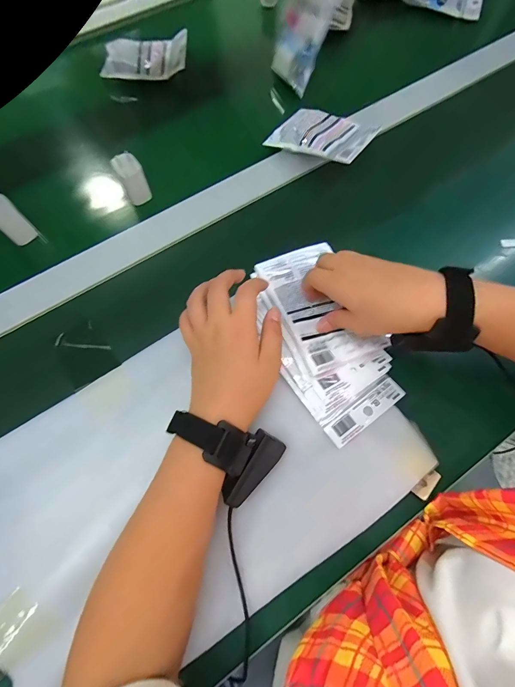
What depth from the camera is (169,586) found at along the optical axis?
26.2 centimetres

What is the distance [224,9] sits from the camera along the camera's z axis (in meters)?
0.64

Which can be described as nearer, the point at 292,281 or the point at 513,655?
the point at 513,655

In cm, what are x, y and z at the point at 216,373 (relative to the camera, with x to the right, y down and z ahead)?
(-3.4, 2.5, 27.9)

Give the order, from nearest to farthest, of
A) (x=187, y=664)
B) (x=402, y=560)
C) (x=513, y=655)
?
1. (x=513, y=655)
2. (x=187, y=664)
3. (x=402, y=560)

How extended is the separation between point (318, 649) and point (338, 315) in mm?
264

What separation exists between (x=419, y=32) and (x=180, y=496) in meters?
0.89

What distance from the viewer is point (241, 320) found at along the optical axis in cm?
29.1

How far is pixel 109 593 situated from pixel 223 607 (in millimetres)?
101

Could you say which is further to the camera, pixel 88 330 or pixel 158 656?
pixel 88 330

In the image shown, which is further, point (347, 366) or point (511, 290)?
point (347, 366)

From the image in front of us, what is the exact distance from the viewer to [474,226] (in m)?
0.66

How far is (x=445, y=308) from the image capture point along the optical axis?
10.73 inches

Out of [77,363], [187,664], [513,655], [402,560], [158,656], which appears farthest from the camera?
[77,363]

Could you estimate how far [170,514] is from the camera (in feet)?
0.92

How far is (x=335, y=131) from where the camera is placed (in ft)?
1.48

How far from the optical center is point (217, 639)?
0.28 metres

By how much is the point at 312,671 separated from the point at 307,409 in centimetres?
18.8

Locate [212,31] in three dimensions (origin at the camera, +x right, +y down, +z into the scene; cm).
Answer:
(-9.0, -62.6, 67.7)

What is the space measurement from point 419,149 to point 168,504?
0.70 m

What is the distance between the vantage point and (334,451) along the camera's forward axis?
0.32 meters

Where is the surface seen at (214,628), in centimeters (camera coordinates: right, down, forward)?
(-3.6, 24.2, 28.6)

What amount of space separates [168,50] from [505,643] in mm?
772
